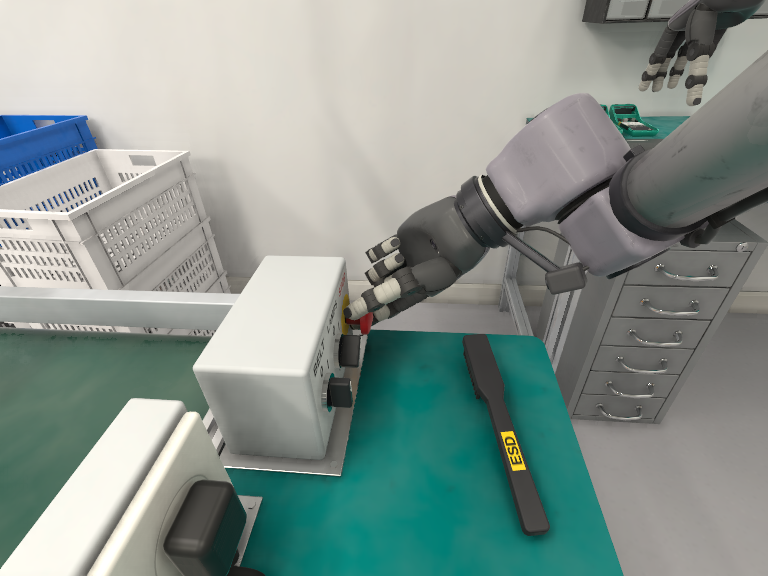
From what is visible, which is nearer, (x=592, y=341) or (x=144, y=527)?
(x=144, y=527)

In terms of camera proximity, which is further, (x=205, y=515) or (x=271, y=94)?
(x=271, y=94)

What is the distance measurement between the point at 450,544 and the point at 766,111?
0.284 meters

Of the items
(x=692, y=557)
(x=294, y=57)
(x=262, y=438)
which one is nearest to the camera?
(x=262, y=438)

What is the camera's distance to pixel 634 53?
1.142 m

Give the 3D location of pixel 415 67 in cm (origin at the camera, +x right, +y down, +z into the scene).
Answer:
(9.7, -67.8, 121.4)

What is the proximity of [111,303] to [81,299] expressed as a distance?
3.4 cm

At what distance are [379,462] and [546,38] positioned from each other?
128.3 centimetres

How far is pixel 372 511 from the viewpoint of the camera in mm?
285

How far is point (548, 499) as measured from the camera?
0.288 meters

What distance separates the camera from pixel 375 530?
0.901ft

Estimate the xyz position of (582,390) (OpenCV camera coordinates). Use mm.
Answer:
(573, 296, 1140)

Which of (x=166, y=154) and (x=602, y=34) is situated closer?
(x=602, y=34)

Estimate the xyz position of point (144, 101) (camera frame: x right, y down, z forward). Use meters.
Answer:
(-0.818, -0.637, 1.348)

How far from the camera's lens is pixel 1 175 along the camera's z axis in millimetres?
1120

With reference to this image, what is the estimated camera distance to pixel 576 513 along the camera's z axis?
0.918ft

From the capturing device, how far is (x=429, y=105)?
127.3 cm

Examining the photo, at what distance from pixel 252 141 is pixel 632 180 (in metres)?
1.390

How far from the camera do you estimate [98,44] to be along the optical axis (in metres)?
1.260

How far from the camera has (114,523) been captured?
169 millimetres

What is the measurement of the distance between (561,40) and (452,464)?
1275 millimetres

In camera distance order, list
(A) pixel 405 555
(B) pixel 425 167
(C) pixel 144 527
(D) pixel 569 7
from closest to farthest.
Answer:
(C) pixel 144 527 → (A) pixel 405 555 → (D) pixel 569 7 → (B) pixel 425 167

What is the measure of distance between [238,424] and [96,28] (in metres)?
1.529
